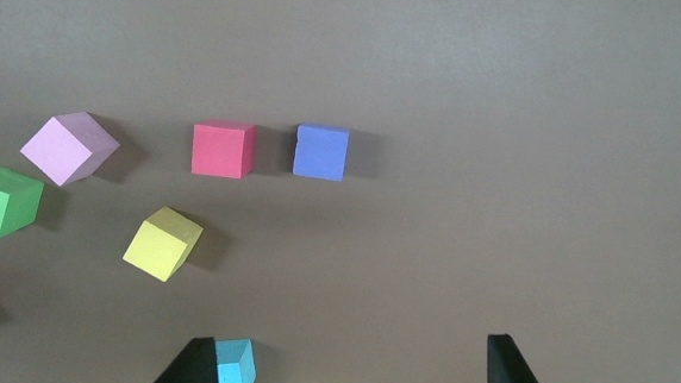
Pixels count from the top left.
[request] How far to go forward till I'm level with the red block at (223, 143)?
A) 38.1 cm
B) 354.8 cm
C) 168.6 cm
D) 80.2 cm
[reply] A) 38.1 cm
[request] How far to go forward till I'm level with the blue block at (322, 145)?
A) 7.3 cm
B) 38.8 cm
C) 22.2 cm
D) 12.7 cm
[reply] B) 38.8 cm
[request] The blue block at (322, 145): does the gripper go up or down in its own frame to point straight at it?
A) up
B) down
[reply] A) up
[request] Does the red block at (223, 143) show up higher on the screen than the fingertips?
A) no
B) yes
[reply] B) yes
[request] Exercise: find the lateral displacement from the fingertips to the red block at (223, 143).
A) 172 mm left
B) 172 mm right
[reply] A) 172 mm left
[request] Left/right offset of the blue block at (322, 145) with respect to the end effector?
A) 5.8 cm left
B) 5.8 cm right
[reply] A) 5.8 cm left
